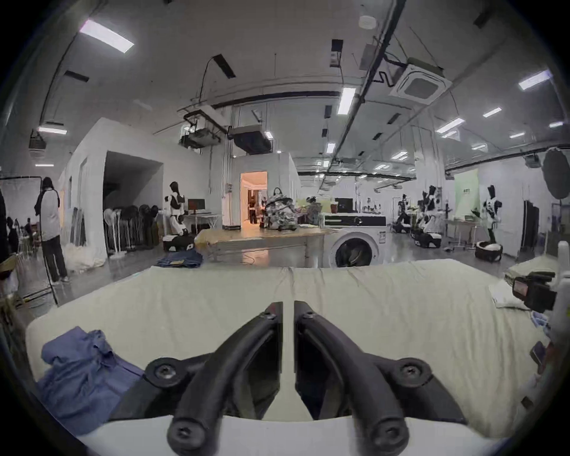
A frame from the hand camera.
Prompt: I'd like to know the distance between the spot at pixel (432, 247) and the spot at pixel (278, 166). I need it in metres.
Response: 5.799

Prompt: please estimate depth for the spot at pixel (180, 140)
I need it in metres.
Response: 4.771

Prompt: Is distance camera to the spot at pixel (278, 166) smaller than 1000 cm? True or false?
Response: True.

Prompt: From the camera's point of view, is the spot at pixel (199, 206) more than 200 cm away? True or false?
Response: True.

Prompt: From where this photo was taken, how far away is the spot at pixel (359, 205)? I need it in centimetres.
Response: 733.6

